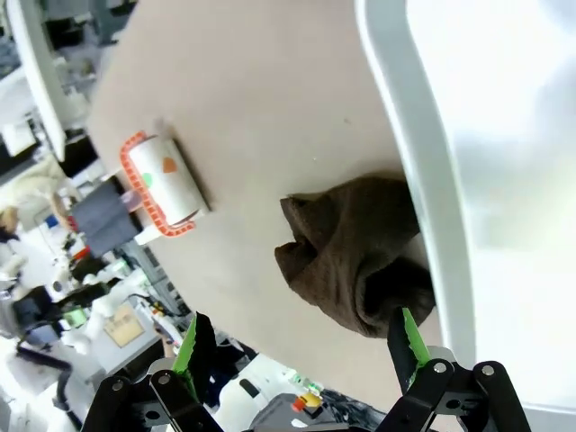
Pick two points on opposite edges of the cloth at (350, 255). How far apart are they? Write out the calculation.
Physical size ≈ 11.1 cm
Opposite edges: (332, 188), (373, 338)
Size in the image = √((373 − 332)² + (338 − 188)²) = 156 px
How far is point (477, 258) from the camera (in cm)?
18.1
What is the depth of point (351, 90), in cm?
18.8
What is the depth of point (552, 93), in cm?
10.6
